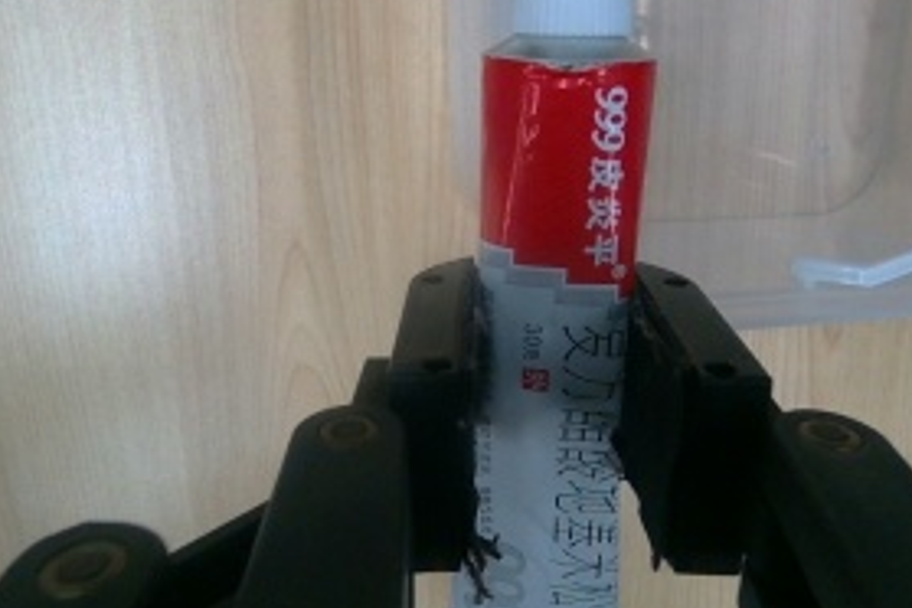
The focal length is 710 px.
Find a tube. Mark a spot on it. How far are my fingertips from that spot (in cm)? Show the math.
Where the fingertips would meet: pixel (532, 331), depth ≈ 11.2 cm
Tube: pixel (567, 73), depth ≈ 8.2 cm
Ahead = object depth - fingertip depth = 8.2 - 11.2 = -3.0 cm
Right of the fingertips ≈ 0.2 cm
Down from the fingertips ≈ -3.2 cm
Total distance = sqrt(ahead^2 + right^2 + down^2) = sqrt((-3.0)^2 + 0.2^2 + (-3.2)^2) = 4.4 cm
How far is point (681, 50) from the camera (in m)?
0.258
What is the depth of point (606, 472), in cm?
9.4
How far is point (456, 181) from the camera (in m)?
0.257
